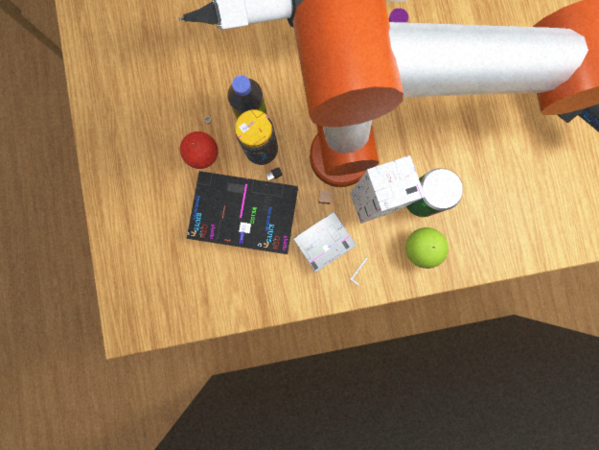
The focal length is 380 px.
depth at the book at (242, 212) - 0.714 m.
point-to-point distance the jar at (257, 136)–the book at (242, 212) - 0.156 m.
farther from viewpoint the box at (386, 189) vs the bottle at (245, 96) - The bottle.
